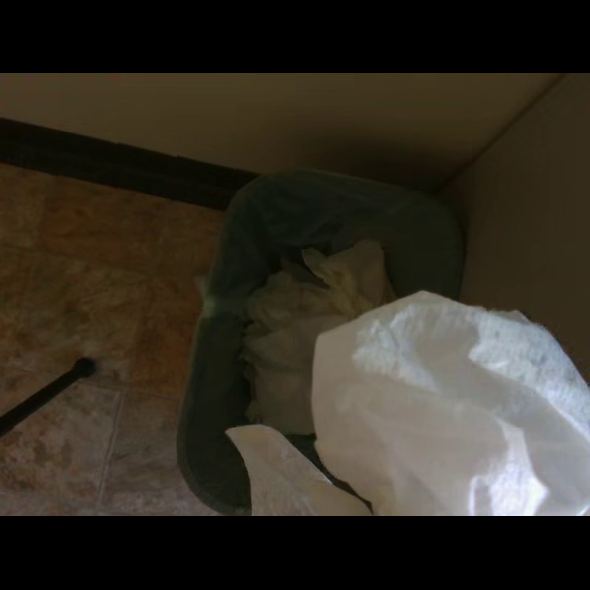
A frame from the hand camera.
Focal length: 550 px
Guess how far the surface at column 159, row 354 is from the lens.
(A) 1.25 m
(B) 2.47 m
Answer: A
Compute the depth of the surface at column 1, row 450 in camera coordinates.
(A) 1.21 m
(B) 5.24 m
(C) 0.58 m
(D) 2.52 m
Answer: A
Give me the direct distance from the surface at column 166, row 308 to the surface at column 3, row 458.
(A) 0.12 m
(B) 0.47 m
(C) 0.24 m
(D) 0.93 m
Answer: B
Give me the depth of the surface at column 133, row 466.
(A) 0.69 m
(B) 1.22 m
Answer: B
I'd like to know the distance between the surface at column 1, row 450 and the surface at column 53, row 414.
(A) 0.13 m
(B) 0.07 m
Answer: A
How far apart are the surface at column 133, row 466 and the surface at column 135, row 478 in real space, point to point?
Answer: 0.03 m
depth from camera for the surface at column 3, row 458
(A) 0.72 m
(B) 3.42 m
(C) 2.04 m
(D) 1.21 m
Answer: D
